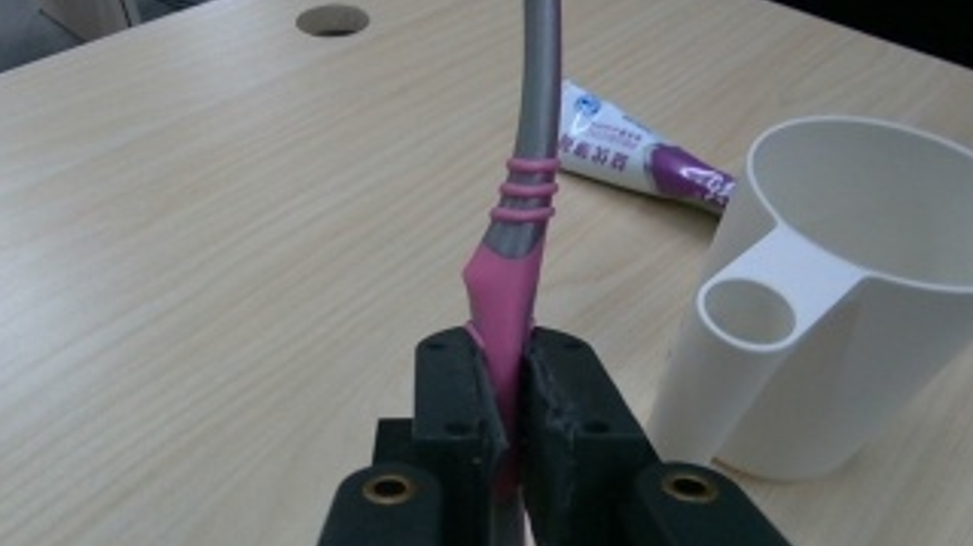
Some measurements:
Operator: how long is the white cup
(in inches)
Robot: 4.5 inches.
